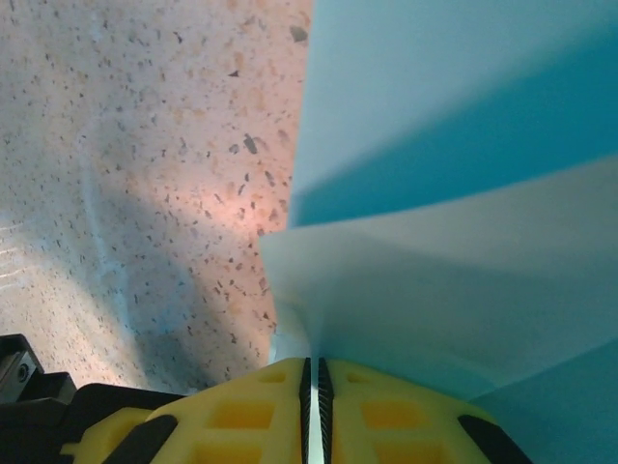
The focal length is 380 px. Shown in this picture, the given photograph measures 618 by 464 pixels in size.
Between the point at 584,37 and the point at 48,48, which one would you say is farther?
the point at 48,48

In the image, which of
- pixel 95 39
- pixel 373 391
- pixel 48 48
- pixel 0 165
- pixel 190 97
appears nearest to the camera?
pixel 373 391

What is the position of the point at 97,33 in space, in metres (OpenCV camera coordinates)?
(-0.066, -0.063, 0.116)

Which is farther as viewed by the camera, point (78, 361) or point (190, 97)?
point (78, 361)

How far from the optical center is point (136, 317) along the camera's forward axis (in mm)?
158

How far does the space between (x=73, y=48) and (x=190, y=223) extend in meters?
0.076

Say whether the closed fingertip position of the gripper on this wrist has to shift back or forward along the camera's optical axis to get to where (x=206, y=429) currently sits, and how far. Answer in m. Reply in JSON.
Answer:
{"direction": "back", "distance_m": 0.034}

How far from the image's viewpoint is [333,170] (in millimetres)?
75

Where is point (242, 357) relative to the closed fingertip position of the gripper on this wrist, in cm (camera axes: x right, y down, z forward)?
(-2.2, 0.3, 2.4)

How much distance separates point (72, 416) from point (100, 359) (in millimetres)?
105

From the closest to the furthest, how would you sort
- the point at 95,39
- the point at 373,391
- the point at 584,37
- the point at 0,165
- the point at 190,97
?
1. the point at 584,37
2. the point at 373,391
3. the point at 190,97
4. the point at 95,39
5. the point at 0,165

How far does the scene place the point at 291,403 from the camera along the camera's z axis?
6.7cm

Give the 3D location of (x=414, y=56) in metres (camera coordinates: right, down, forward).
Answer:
(0.017, -0.029, 0.061)

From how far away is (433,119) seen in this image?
0.061 m

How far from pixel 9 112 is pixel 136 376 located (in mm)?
142

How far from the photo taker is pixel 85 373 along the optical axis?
0.751ft

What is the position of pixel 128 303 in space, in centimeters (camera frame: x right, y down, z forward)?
(-7.6, 2.8, 15.8)

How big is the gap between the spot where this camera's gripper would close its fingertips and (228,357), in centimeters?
4.0

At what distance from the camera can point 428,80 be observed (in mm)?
60

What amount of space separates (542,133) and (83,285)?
20.1 cm

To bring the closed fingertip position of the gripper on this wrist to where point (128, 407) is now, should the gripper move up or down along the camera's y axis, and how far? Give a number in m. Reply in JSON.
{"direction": "down", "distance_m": 0.018}

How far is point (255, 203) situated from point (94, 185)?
0.089 metres

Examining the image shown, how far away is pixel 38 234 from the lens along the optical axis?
0.208m

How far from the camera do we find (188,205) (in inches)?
4.38

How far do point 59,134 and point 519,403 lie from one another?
0.179 metres

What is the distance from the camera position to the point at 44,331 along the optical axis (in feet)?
0.851

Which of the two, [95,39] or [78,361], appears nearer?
[95,39]
